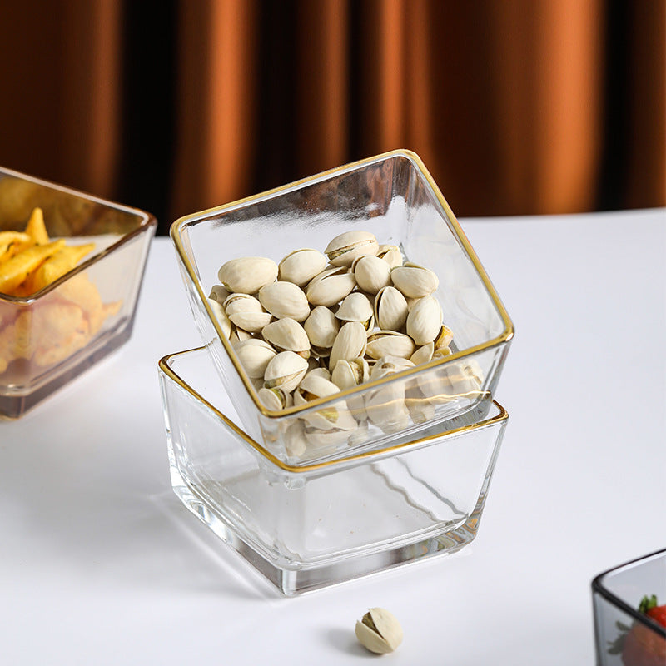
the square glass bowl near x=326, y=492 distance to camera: 19.5 inches
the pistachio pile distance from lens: 19.7 inches
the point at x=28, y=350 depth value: 23.6 inches
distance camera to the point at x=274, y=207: 21.2 inches
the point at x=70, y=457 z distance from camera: 23.0 inches
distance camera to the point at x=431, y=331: 19.4 inches
